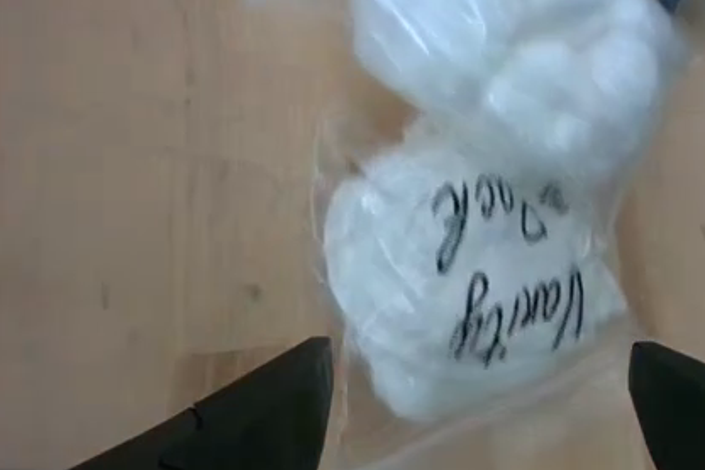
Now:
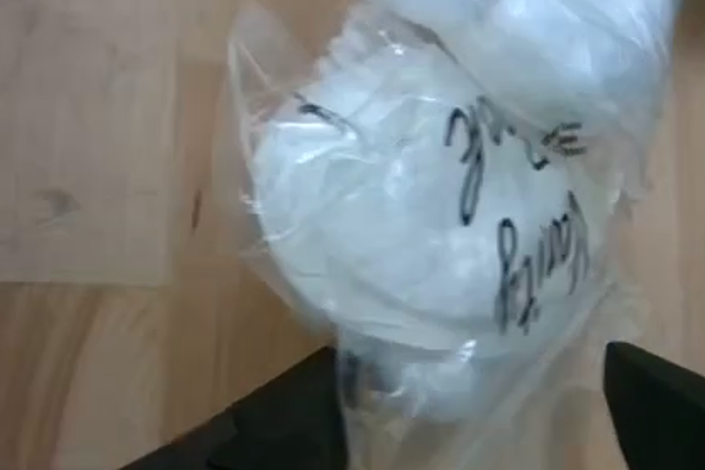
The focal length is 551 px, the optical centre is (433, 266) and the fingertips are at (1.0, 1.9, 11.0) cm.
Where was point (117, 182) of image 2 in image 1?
[288, 273]
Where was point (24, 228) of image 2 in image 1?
[235, 313]
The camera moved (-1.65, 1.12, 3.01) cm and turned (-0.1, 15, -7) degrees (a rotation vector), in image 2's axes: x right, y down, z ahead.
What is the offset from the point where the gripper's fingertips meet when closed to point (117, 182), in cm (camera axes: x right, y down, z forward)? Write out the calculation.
In image 1: (288, 273)
Lens distortion: small
Corrected for the turn = (288, 273) rotated by (0.1, -15, 7) degrees = (119, 244)
Disparity in y = 244 − 182 = 62 px
Pixels from centre = 244 − 266 = -22 px
Depth = (focal length × move down − pixels from centre × move ahead) / disparity = (551 × 1.12 − (-22) × 3.01) / 62 = (617.12 − (-66.22)) / 62 = 683.34 / 62 = 11.0 cm
Right of the camera = (x − centre x) × depth / focal length = (117 − 433) × 11.0 / 551 = -6.3 cm
Down from the camera = (y − centre y) × depth / focal length = (182 − 266) × 11.0 / 551 = -1.7 cm
Offset = (right, down, depth) − fingertips = (-6.3, -1.7, 11.0) − (1.0, 1.9, 11.0) = (-7.3, -3.6, 0.0) cm
Would closing now pinch that exact spot? no
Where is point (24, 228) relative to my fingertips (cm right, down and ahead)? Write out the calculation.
In image 1: (235, 313)
Lens distortion: small
Corrected for the turn = (235, 313) rotated by (0.1, -15, 7) degrees = (46, 281)
Disparity in y = 281 − 228 = 53 px
Pixels from centre = 281 − 266 = 15 px
Depth = (focal length × move down − pixels from centre × move ahead) / disparity = (551 × 1.12 − 15 × 3.01) / 53 = (617.12 − 45.15) / 53 = 571.97 / 53 = 10.8 cm
Right of the camera = (x − centre x) × depth / focal length = (24 − 433) × 10.8 / 551 = -8.0 cm
Down from the camera = (y − centre y) × depth / focal length = (228 − 266) × 10.8 / 551 = -0.7 cm
Offset = (right, down, depth) − fingertips = (-8.0, -0.7, 10.8) − (1.0, 1.9, 11.0) = (-9.0, -2.6, -0.2) cm
Would closing now pinch that exact spot? no
